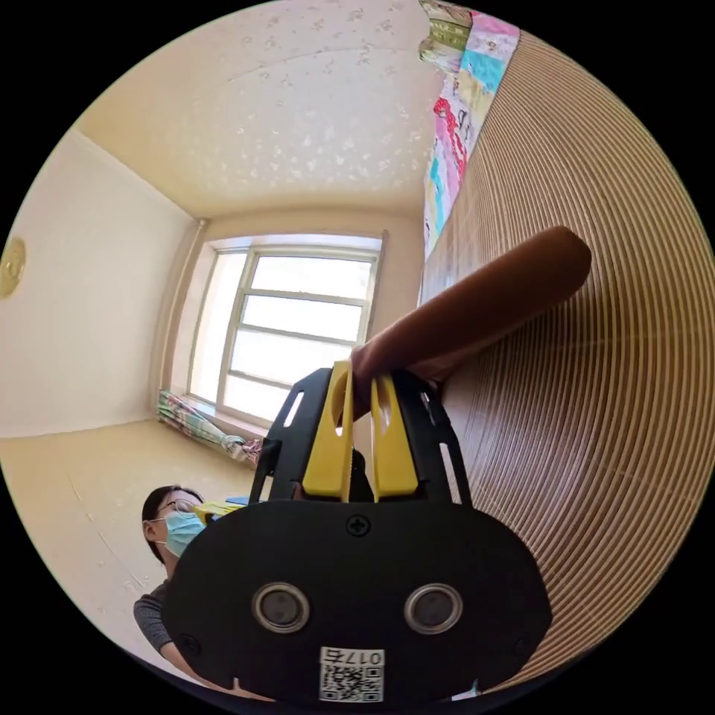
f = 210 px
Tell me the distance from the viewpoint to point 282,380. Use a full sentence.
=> The estimated depth of point 282,380 from the camera is 182.8 cm.
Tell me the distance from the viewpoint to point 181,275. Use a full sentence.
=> The estimated depth of point 181,275 from the camera is 169.2 cm.
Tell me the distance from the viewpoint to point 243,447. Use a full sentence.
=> The estimated depth of point 243,447 from the camera is 147.2 cm.
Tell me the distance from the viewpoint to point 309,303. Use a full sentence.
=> The estimated depth of point 309,303 from the camera is 183.9 cm.
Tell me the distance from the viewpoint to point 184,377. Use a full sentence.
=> The estimated depth of point 184,377 from the camera is 194.6 cm.
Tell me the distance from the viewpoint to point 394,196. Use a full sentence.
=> The estimated depth of point 394,196 from the camera is 131.0 cm.
